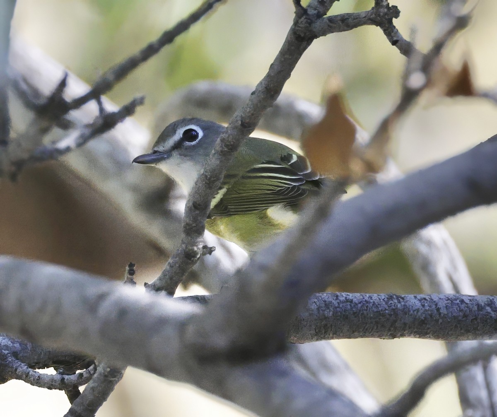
| depth of the bird located at (x=243, y=183) | 28.6cm |
| the point at (x=337, y=230) compared to the point at (x=427, y=279), nearer | the point at (x=337, y=230) |
| the bird located at (x=243, y=183)–the point at (x=427, y=279) distance | 11.7cm |
| estimated depth of the point at (x=422, y=331) | 22.1cm |
